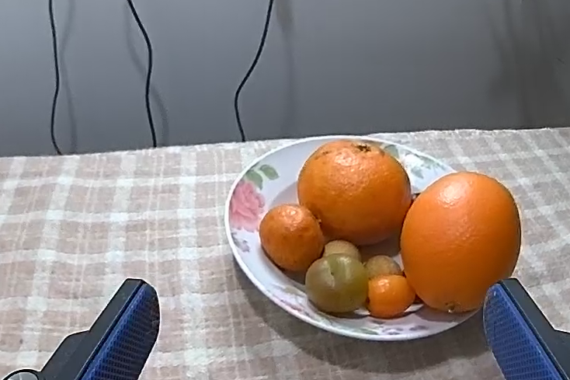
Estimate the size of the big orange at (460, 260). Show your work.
Real span ~ 7.3 cm
Endpoints: (460, 172), (460, 312)
Span in the image = 312 - 172 = 140 px
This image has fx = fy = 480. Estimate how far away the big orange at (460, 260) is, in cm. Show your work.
Depth = focal length * real span / span in the image = 480 * 7.3 / 140 = 25.0 cm
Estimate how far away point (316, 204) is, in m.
0.290
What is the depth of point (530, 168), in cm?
43.1
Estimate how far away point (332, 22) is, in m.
0.561
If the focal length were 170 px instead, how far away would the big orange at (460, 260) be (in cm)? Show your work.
Depth = focal length * real span / span in the image = 170 * 7.3 / 140 = 8.9 cm
